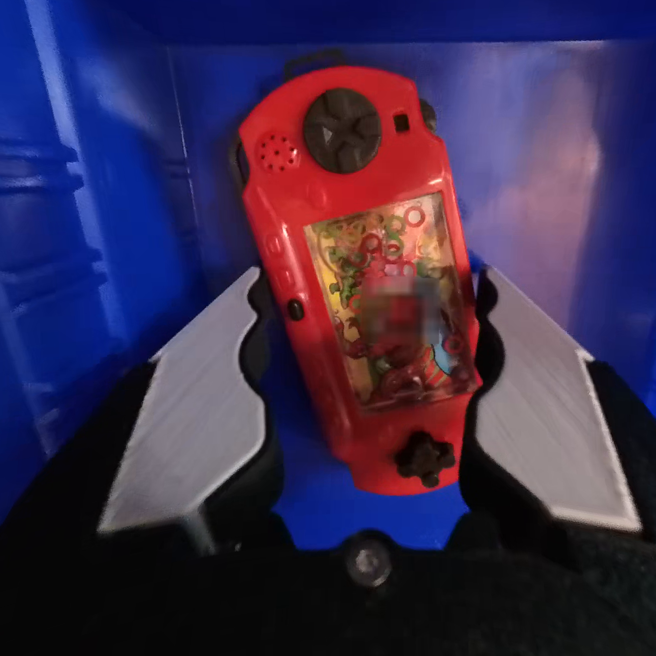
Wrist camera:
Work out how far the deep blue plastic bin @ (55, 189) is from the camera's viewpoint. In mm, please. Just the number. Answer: 97
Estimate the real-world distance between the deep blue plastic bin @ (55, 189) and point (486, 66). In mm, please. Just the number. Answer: 129
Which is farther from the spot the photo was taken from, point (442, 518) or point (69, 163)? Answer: point (442, 518)
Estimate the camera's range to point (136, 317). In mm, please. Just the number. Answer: 125
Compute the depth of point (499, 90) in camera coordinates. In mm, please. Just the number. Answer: 126
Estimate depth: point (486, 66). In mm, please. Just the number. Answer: 124
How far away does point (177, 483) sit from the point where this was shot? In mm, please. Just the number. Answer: 71
